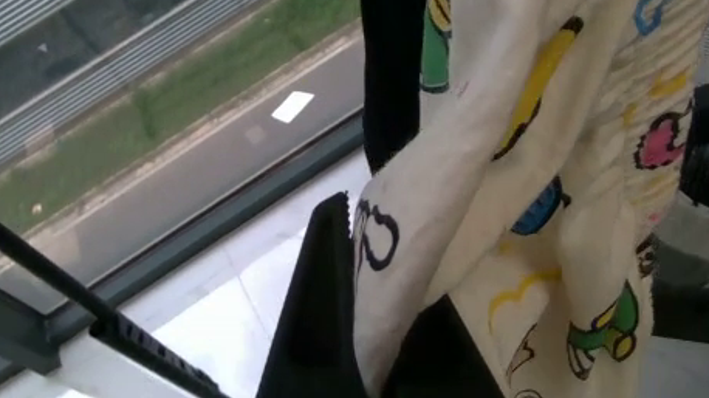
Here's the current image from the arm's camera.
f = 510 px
By my estimate, the point at column 101, row 8 is 3.5 ft from the camera.
The point at column 144, row 299 appears at a camera distance of 4.9 ft.
The vector from the point at column 96, row 243 to the point at column 236, row 240 has a length of 1.3 ft.
